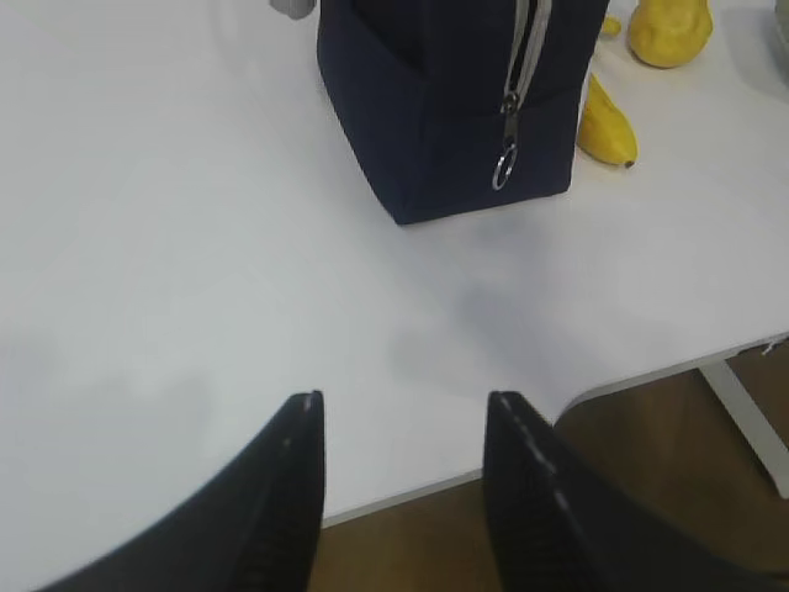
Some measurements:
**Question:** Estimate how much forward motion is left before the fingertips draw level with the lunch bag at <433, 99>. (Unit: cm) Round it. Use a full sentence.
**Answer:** The axial distance from the jaws to the lunch bag at <433, 99> is 27 cm.

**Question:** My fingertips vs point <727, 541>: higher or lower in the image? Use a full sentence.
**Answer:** In the image, the fingertips appear higher than point <727, 541>.

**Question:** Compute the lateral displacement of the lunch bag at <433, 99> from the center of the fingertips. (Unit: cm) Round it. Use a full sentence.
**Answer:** The lateral offset of the lunch bag at <433, 99> from the gripper fingertips is 2 cm right.

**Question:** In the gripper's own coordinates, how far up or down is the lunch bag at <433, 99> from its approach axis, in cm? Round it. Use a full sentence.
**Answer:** To line the gripper up with the lunch bag at <433, 99> in its own frame, it must move 4 cm up.

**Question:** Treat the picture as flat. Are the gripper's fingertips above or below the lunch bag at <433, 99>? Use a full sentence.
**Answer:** In the picture, the gripper's fingertips are below the lunch bag at <433, 99>.

